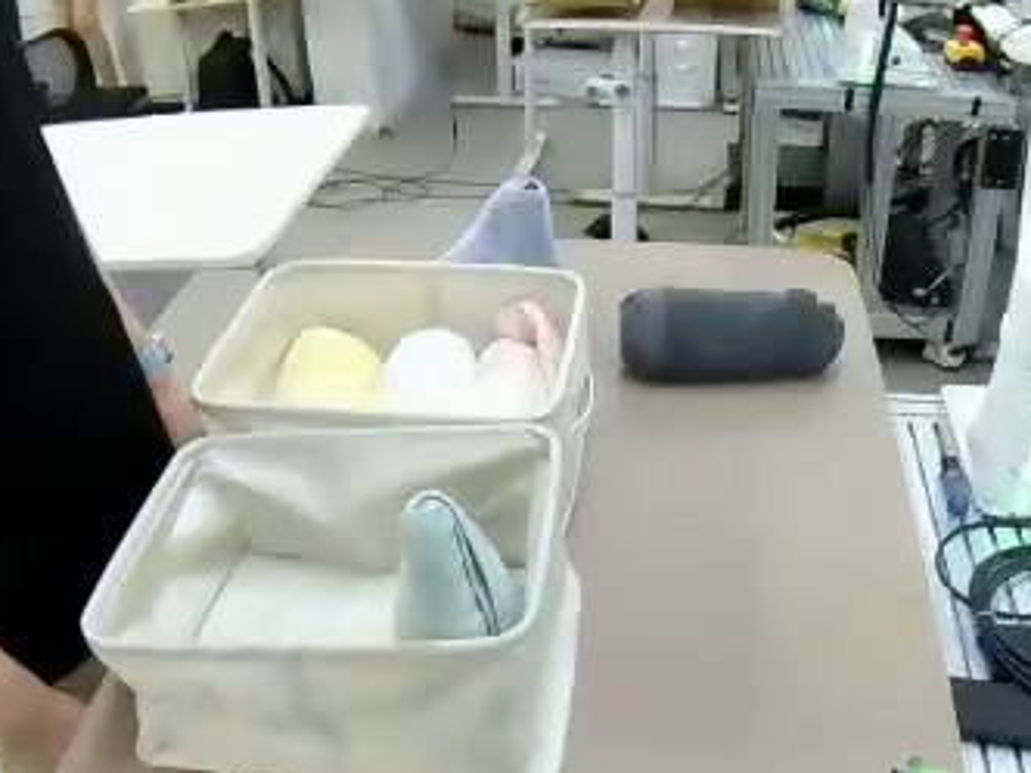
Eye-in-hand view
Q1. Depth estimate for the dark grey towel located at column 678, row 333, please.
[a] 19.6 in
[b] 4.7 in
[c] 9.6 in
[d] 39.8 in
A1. [d]

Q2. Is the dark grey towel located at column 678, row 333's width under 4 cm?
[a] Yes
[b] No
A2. [b]

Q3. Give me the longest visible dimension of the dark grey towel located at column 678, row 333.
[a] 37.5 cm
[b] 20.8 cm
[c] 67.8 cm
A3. [b]

